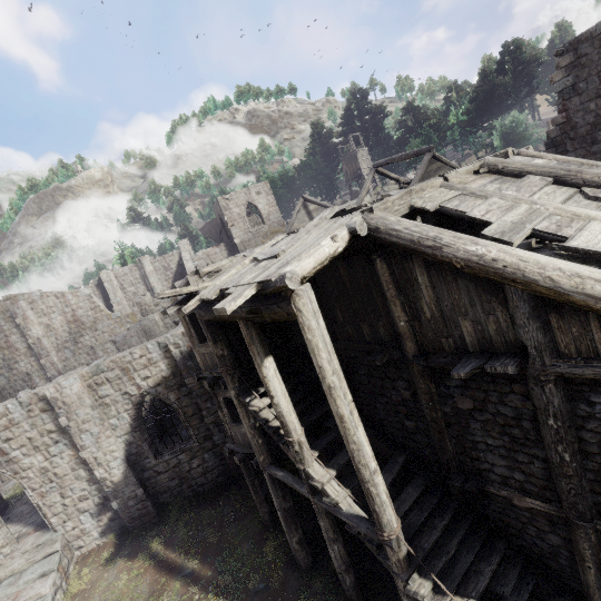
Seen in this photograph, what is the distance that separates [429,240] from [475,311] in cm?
146

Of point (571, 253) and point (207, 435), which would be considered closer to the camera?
point (571, 253)

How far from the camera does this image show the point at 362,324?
8.28 metres

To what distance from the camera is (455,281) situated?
6149 millimetres

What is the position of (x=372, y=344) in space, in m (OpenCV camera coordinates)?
(1.68, 1.03, 8.21)

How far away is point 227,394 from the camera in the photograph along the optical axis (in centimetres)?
1088

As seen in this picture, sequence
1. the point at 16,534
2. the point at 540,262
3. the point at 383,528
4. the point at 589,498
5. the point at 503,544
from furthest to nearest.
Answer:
the point at 16,534 → the point at 503,544 → the point at 383,528 → the point at 589,498 → the point at 540,262

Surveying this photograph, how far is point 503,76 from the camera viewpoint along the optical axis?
5393 centimetres

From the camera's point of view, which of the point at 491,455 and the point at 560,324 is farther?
the point at 491,455

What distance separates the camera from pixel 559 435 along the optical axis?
5516mm

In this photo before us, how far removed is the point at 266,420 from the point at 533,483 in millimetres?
5898

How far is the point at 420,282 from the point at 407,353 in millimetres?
1644

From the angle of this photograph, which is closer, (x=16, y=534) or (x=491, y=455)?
(x=491, y=455)

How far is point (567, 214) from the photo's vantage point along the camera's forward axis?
6.64 metres

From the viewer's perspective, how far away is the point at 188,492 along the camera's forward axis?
16228 mm

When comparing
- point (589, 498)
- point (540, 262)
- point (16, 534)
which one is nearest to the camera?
point (540, 262)

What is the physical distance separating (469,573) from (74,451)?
15320mm

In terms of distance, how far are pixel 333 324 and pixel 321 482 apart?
148 inches

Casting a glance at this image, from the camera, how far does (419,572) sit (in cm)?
689

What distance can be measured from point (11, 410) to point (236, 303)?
14.1 metres

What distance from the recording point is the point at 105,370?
1495 cm

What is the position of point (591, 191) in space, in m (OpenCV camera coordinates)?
(6.21, -2.30, 7.55)

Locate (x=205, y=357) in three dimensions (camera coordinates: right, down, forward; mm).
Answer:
(-3033, 1855, 11413)
